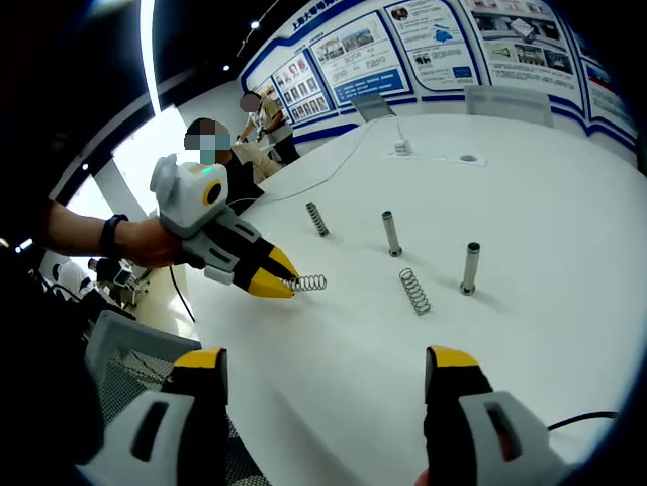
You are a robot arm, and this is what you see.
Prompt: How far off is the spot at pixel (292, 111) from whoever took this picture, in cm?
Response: roughly 311.0 centimetres

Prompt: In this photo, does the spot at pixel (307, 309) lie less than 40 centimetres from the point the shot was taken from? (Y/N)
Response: Y

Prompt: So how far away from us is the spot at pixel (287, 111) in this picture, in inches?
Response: roughly 125.1 inches

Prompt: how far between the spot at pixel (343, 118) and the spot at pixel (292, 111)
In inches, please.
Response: roughly 45.2 inches

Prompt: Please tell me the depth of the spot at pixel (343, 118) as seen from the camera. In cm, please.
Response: roughly 256.3 centimetres

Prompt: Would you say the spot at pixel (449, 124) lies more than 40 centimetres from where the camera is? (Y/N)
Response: Y

